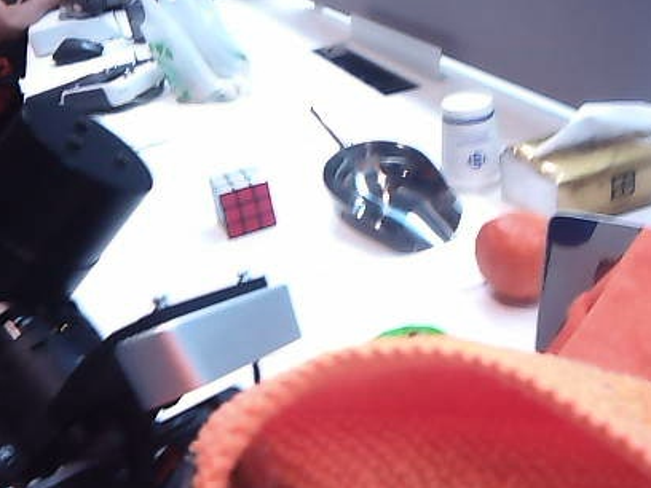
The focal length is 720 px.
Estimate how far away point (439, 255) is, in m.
0.692
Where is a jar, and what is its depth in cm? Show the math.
Position in the image: (468, 136)
Edges: (470, 93), (473, 191)
Apparent span = √((473 − 470)² + (191 − 93)²) = 98 px
Real span ≈ 10.7 cm
Distance from the camera = focal length × real span / apparent span = 720 × 10.7 / 98 = 78.6 cm
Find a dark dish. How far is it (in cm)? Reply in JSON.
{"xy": [390, 193], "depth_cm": 76.3}
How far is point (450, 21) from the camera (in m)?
1.131
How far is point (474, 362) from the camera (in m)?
0.098
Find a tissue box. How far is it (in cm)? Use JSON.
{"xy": [589, 168], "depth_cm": 67.8}
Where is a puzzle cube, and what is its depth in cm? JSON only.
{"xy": [243, 203], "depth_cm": 77.8}
